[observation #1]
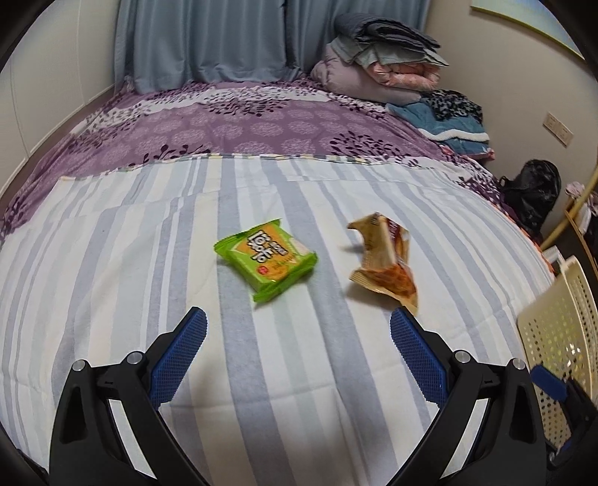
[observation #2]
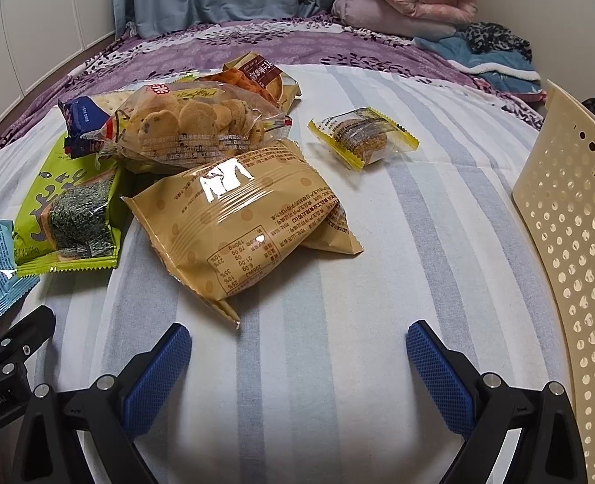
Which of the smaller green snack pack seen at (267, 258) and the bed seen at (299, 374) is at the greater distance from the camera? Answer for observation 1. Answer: smaller green snack pack
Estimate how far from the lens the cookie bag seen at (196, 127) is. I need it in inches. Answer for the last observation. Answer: 4.4
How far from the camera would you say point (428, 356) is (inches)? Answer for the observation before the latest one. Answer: 2.7
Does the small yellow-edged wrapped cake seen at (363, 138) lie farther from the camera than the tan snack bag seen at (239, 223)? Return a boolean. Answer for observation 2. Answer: true
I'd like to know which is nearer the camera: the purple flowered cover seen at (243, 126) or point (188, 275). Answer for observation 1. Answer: point (188, 275)
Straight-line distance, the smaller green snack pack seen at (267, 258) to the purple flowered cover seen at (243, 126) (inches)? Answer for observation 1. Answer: 21.6
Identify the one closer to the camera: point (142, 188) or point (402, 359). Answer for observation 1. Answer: point (402, 359)
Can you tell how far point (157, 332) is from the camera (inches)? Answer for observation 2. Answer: 4.2
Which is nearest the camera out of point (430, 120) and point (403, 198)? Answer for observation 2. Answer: point (403, 198)
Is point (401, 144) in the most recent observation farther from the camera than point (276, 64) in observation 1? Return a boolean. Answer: false
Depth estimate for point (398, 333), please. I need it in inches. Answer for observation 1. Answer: 3.9
